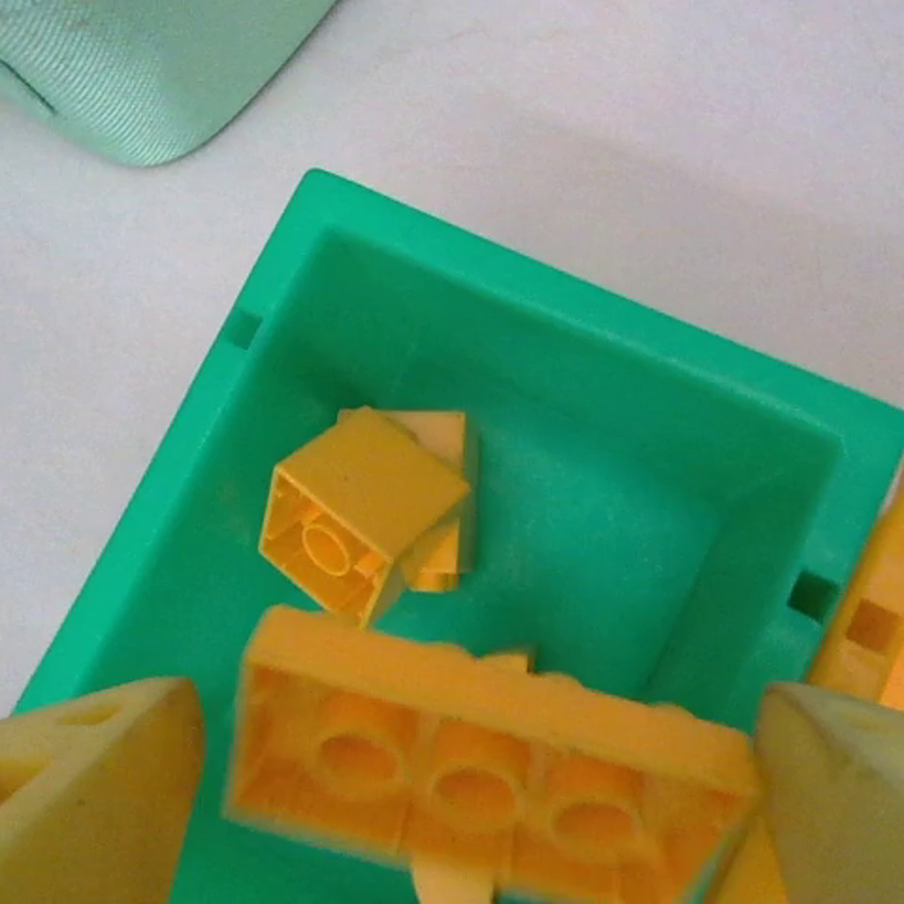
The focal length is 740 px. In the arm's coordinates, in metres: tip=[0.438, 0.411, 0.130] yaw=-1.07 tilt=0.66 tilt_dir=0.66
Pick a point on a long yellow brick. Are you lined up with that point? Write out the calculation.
Long yellow brick: pixel (484, 763)
Spot straight below the gripper: (481, 716)
Gap right in the image ≈ 0.001 m
Gap up in the image ≈ -0.004 m
Image right, in the arm's axes = (cos(yaw), sin(yaw)) = (cos(-1.07), sin(-1.07)) = (0.480, -0.877)
Image up, in the arm's axes = (-sin(yaw), cos(yaw)) = (0.877, 0.480)
Move = gap right × image right + gap up × image up = 0.001 × (0.480, -0.877) + (-0.004) × (0.877, 0.480) = (-0.003, -0.003) m
Target = tip + move = (0.438, 0.411) + (-0.003, -0.003) = (0.435, 0.408) m
Length of the move = √((-0.003)² + (-0.003)²) = 0.004 m
Lined up (within 0.02 m)? 0.004 < 0.02, so yes
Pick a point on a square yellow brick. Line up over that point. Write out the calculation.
Square yellow brick: pixel (366, 507)
Spot straight below the gripper: (481, 716)
Gap right in the image ≈ -0.030 m
Gap up in the image ≈ 0.032 m
Image right, in the arm's axes = (cos(yaw), sin(yaw)) = (cos(-1.07), sin(-1.07)) = (0.480, -0.877)
Image up, in the arm's axes = (-sin(yaw), cos(yaw)) = (0.877, 0.480)
Move = gap right × image right + gap up × image up = -0.030 × (0.480, -0.877) + 0.032 × (0.877, 0.480) = (0.014, 0.042) m
Target = tip + move = (0.438, 0.411) + (0.014, 0.042) = (0.452, 0.453) m
Length of the move = √(0.014² + 0.042²) = 0.044 m
Lined up before the move (within 0.02 m)? 0.044 ≥ 0.02, so no
